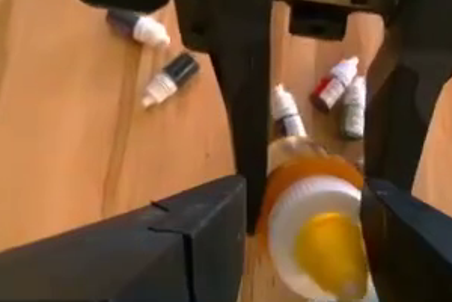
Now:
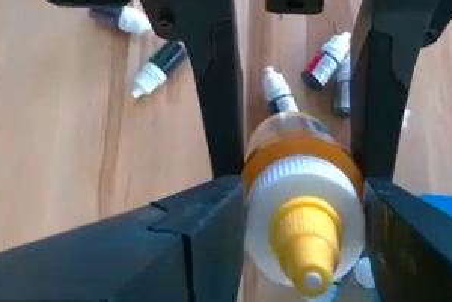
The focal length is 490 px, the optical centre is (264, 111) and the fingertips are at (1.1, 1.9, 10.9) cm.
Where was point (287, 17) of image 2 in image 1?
[297, 39]
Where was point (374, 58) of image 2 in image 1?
[397, 90]
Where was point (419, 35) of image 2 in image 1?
[443, 74]
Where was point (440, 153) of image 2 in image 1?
[440, 184]
